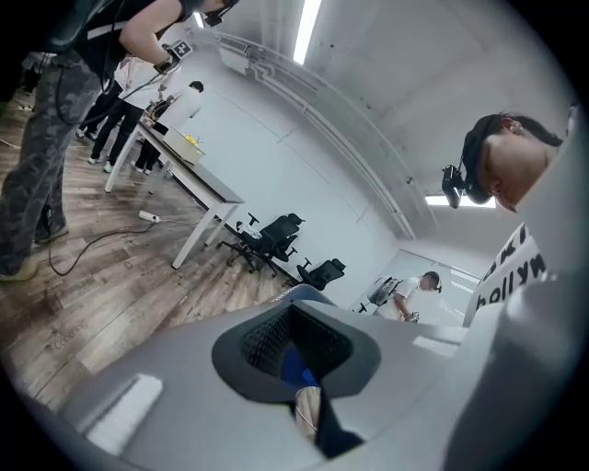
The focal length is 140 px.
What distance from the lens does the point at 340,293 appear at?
3.039m

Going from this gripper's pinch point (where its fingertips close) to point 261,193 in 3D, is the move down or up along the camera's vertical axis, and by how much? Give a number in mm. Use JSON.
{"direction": "up", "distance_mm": 791}

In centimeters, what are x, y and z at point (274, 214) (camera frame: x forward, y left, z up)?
(268.0, 29.7, 33.2)

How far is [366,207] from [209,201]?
3.420m

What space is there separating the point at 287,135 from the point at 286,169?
76.0 cm

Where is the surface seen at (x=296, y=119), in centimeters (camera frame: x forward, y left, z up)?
(251.0, -14.9, 243.6)

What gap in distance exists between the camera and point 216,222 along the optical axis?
2.493 meters

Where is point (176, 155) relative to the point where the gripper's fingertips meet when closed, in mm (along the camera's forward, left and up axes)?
(655, 834, 606)

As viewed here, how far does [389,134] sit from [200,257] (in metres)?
3.882

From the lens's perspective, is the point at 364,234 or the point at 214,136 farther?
the point at 364,234

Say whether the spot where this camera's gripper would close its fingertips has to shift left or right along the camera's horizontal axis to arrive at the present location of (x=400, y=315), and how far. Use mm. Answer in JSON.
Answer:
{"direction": "right", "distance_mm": 1125}

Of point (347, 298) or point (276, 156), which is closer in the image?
point (276, 156)

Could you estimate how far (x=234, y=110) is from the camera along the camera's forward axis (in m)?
2.284

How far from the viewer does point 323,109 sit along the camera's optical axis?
2.311 m

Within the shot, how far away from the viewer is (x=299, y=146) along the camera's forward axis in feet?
8.520

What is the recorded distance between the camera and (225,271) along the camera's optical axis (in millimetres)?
1480

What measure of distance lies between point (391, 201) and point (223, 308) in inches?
127.50

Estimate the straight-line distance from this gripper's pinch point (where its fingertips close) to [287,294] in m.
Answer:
0.301

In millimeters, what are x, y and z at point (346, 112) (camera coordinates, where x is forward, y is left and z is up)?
(2125, -1116, 2355)

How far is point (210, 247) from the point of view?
64.80 inches

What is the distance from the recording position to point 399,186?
2609mm

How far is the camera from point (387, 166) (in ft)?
8.175

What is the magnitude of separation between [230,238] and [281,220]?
964 mm

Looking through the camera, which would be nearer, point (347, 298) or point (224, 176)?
point (224, 176)

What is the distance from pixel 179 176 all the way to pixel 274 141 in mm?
2096
